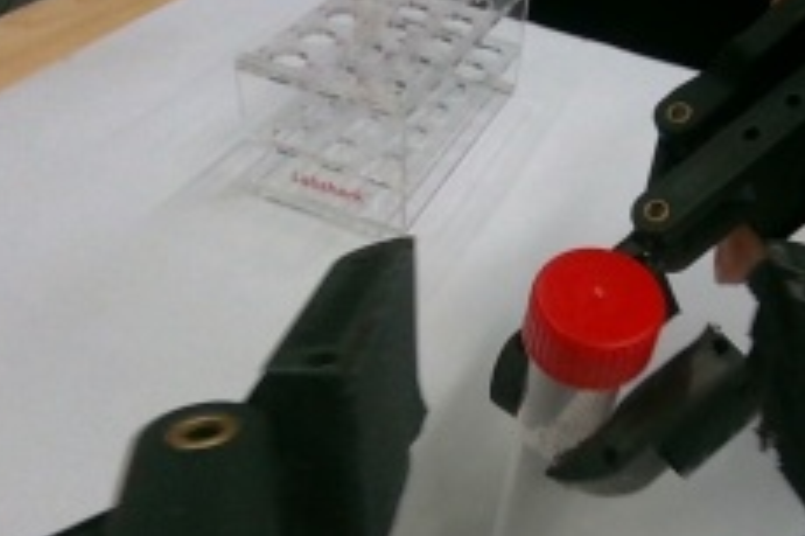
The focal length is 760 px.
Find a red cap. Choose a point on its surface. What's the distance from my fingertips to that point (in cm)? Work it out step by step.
Where the fingertips would meet: pixel (582, 325), depth ≈ 11.4 cm
Red cap: pixel (596, 303), depth ≈ 11.7 cm
Ahead = object depth − fingertip depth = 11.7 − 11.4 = 0.3 cm
Right of the fingertips ≈ 0.2 cm
Down from the fingertips ≈ -0.3 cm
Distance = √(ahead² + right² + down²) = √(0.3² + 0.2² + (-0.3)²) = 0.5 cm
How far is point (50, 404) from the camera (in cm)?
27.4
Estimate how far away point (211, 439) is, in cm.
7.2
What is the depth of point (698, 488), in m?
0.279
